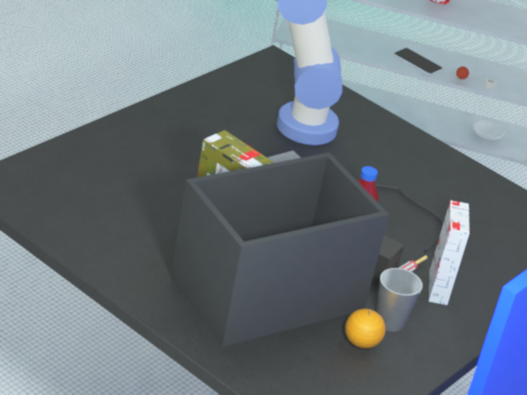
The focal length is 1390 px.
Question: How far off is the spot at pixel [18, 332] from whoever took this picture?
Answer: about 10.9 feet

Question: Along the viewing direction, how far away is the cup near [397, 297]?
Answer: about 8.1 feet

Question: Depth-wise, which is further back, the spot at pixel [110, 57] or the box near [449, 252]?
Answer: the spot at pixel [110, 57]

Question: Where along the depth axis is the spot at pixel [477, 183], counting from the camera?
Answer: about 9.8 feet

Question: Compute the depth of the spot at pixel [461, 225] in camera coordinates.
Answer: about 8.3 feet

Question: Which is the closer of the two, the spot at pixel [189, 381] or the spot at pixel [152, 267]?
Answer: the spot at pixel [152, 267]

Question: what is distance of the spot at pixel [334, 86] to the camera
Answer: about 9.6 feet

